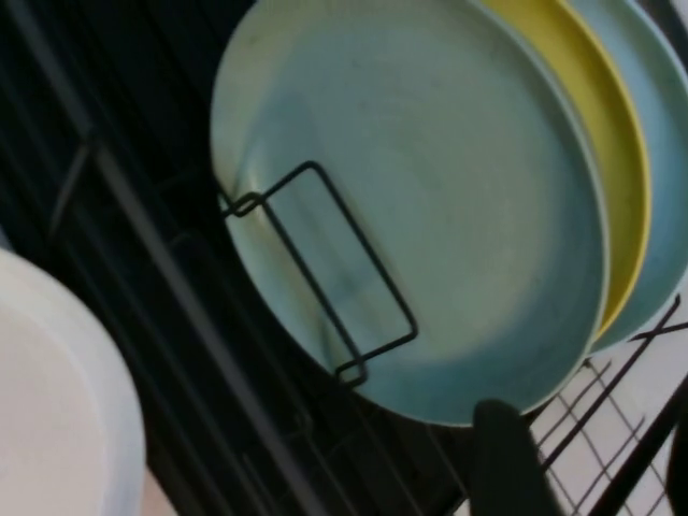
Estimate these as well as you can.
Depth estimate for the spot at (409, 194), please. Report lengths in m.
I'd estimate 0.265 meters.
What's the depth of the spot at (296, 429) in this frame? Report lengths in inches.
13.6 inches from the camera.
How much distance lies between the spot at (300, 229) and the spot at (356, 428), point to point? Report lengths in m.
About 0.127 meters.
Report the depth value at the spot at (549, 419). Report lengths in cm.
46.2 centimeters from the camera.
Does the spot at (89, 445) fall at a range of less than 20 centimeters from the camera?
No
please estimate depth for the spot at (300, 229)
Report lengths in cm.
The camera is 30.6 centimeters from the spot at (300, 229).
